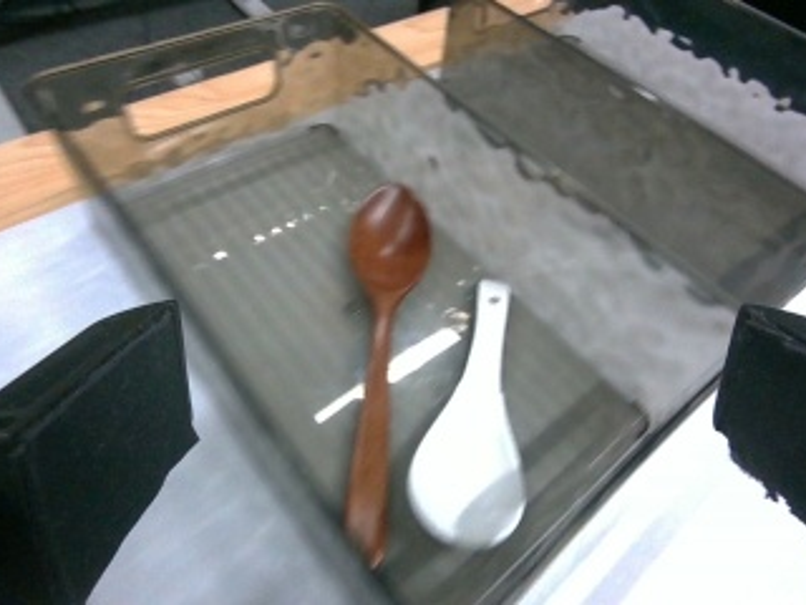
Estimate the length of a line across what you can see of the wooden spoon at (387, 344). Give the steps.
Real span ≈ 17.0 cm
Opposite edges: (384, 556), (391, 185)
Span in pixels = √((391 - 384)² + (556 - 185)²) = 371 px
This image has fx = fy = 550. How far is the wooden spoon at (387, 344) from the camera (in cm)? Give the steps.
Depth = focal length × real span / span in pixels = 550 × 17.0 / 371 = 25.2 cm
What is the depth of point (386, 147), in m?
0.31
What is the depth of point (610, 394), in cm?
25.2
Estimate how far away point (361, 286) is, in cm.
27.1
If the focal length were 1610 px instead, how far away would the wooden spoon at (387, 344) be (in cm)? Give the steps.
Depth = focal length × real span / span in pixels = 1610 × 17.0 / 371 = 73.8 cm
